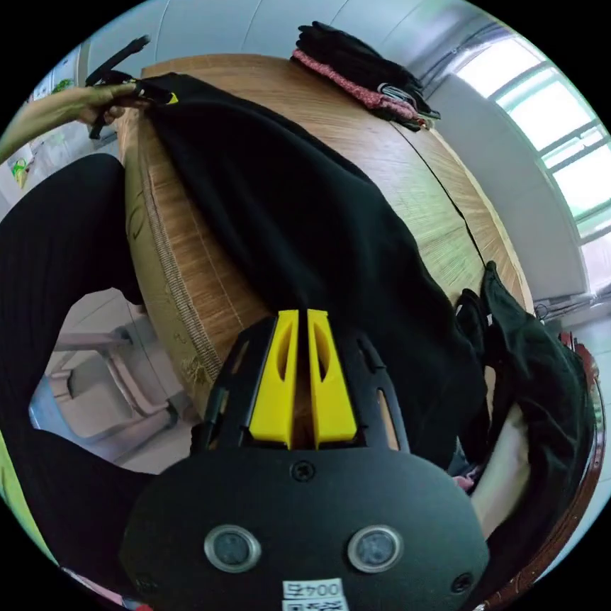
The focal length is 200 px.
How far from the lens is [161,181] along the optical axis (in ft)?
0.618

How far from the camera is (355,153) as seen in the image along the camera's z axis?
34.5 centimetres

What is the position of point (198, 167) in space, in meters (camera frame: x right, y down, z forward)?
(-0.134, -0.177, 0.197)

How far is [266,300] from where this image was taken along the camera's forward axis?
0.194 meters

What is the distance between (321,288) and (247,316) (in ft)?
0.258

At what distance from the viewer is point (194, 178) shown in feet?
0.635

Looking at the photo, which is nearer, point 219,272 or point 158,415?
point 219,272

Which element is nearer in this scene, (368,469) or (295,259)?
(368,469)

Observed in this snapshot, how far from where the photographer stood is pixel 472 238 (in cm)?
46.6

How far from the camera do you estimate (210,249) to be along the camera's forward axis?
192 mm

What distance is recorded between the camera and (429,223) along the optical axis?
0.373 metres

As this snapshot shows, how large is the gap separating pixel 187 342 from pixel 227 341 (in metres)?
0.041

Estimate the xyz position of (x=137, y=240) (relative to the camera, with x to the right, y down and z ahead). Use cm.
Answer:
(-20.9, -8.5, 18.9)

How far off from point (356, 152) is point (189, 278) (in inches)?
16.13

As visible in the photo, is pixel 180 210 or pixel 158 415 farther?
pixel 158 415

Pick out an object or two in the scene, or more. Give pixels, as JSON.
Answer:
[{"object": "pants", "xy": [306, 224]}]

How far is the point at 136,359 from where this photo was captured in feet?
1.723

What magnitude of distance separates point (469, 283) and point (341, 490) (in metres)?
0.538
